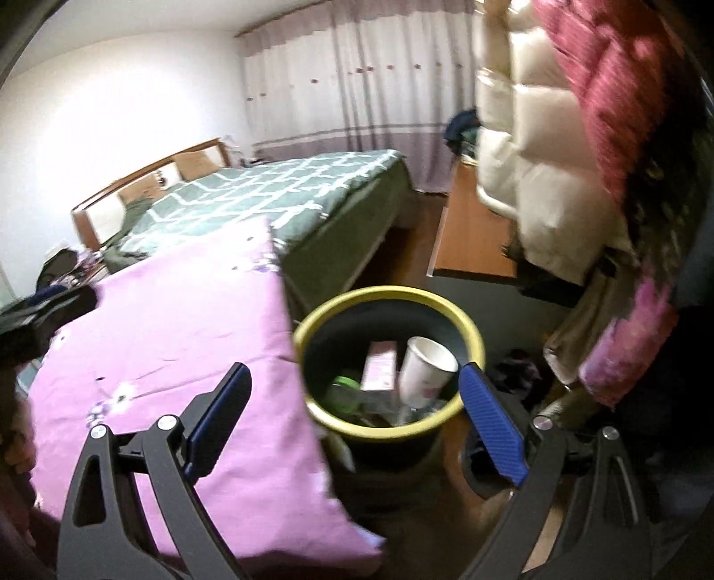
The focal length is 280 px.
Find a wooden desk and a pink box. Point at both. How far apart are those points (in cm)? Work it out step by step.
Wooden desk: pixel (473, 241), depth ≈ 73.1 cm
Pink box: pixel (379, 368), depth ≈ 37.5 cm
Gap across the image ≈ 39.9 cm
Depth gap = 73.1 − 37.5 = 35.6 cm
Straight-line distance = √(gap across the image² + depth gap²) = √(39.9² + 35.6²) = 53.5 cm
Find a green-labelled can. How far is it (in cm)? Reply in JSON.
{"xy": [344, 391], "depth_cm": 36.9}
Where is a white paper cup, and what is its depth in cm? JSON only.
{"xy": [424, 370], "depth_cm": 33.9}
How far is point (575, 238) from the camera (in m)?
0.211
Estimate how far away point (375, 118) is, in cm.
249.8
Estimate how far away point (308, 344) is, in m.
0.353
